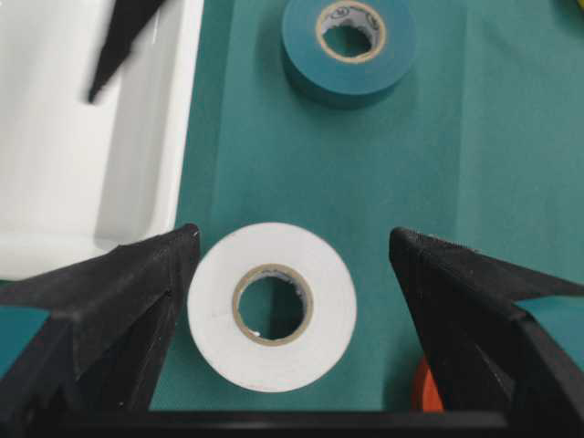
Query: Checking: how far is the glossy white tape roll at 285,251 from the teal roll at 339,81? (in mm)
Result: around 93 millimeters
